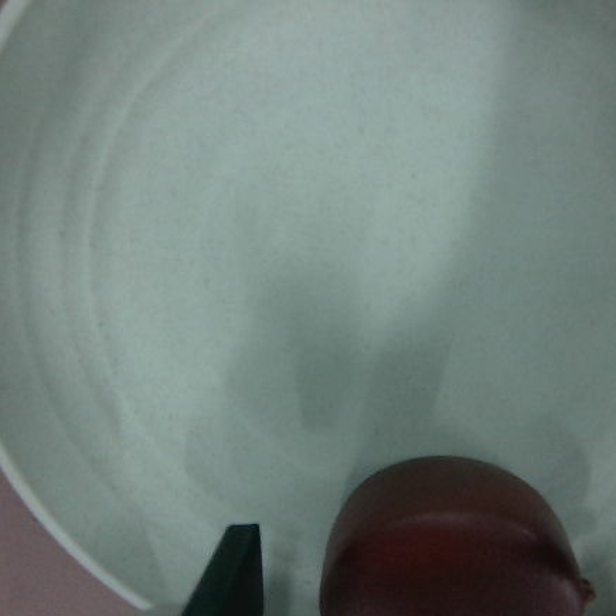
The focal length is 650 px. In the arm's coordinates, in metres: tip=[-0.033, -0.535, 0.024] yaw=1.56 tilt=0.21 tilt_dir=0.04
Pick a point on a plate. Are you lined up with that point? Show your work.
Plate: pixel (293, 228)
Spot straight below the gripper: (438, 543)
Gap right in the image ≈ -0.034 m
Gap up in the image ≈ 0.075 m
Image right, in the arm's axes = (cos(yaw), sin(yaw)) = (cos(1.56), sin(1.56)) = (0.011, 1.000)
Image up, in the arm's axes = (-sin(yaw), cos(yaw)) = (-1.000, 0.011)
Move = gap right × image right + gap up × image up = -0.034 × (0.011, 1.000) + 0.075 × (-1.000, 0.011) = (-0.075, -0.033) m
Goal = tip + move = (-0.033, -0.535) + (-0.075, -0.033) = (-0.108, -0.568) m
Distance to move = √((-0.075)² + (-0.033)²) = 0.082 m
Lined up (within 0.02 m)? 0.082 ≥ 0.02, so no
